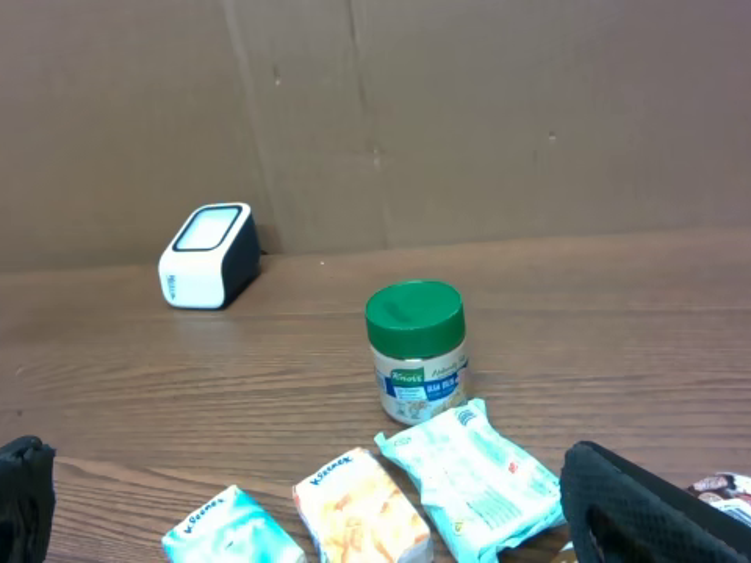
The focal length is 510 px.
Q1. How far away along the pointing direction is the teal plastic packet near (488, 490) from the gripper fingertips?
A1. Approx. 12.4 centimeters.

Q2. Is the green-lidded jar still farther away than 30 centimeters along the line the tool tip is pointing? Write 1 for yes and 0 for no.
A2. 0

Q3. Should the jaws be shifted right to match up with the green-lidded jar? Write 1 for yes and 0 for no.
A3. 1

Q4. sideways and vertical correction to aim the gripper at the teal plastic packet near (488, 490)?
A4. 8.8 centimeters right and 14.0 centimeters down.

